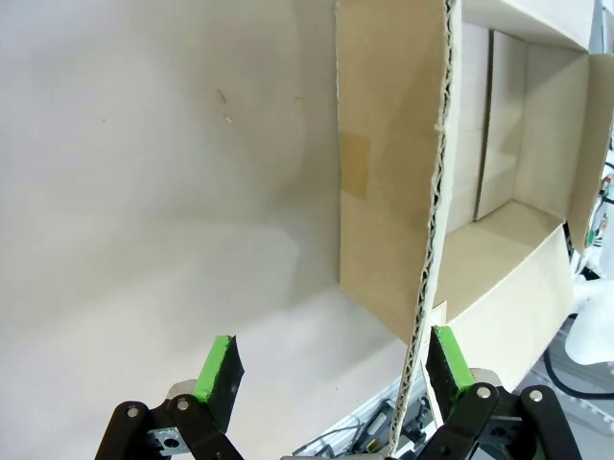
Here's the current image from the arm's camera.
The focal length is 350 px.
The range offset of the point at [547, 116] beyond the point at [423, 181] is 0.211 m.
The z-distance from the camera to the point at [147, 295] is 0.217 m.
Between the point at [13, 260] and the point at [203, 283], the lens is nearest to the point at [13, 260].
